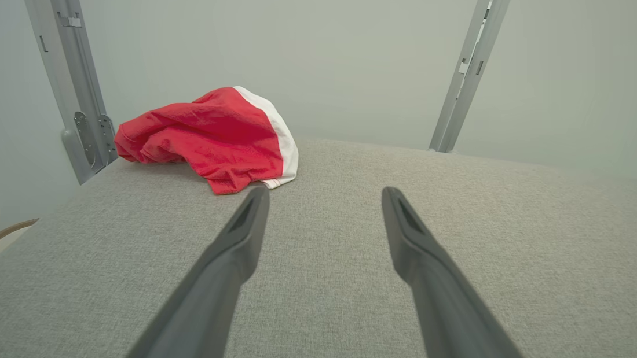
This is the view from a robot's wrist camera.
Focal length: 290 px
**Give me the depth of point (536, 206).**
The distance between the lens and point (536, 206) is 0.377 m.

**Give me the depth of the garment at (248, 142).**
The distance between the lens and the garment at (248, 142) is 0.366 m.

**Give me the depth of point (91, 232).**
The distance between the lens and point (91, 232) is 0.269 m.

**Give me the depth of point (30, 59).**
The distance between the lens and point (30, 59) is 0.560 m.

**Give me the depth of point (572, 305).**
The distance between the lens and point (572, 305) is 0.249 m.

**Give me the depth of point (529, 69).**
The distance between the lens and point (529, 69) is 0.739 m.

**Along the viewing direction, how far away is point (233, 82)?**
The depth of point (233, 82) is 0.762 m.

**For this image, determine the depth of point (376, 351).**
From the lens, point (376, 351) is about 0.204 m away.

